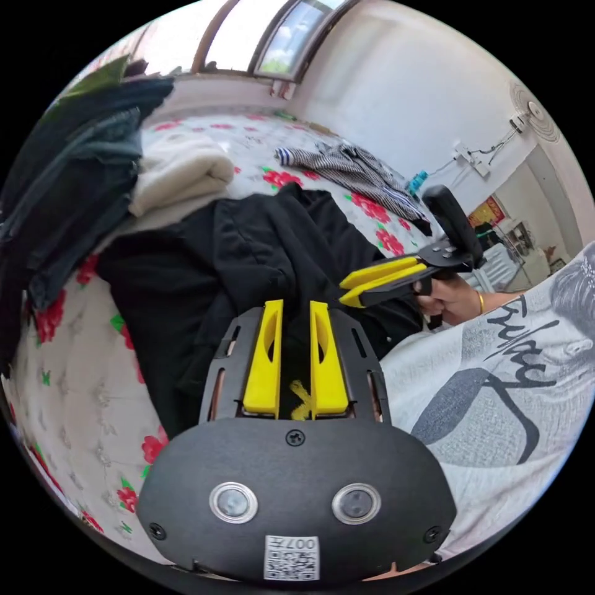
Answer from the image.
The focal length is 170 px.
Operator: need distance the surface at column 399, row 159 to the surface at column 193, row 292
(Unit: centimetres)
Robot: about 194.2 centimetres
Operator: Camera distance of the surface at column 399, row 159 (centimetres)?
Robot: about 114.4 centimetres
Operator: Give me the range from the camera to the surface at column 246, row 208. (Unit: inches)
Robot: about 14.1 inches
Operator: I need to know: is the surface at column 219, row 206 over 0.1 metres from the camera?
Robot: yes
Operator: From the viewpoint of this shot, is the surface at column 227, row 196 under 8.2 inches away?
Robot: no
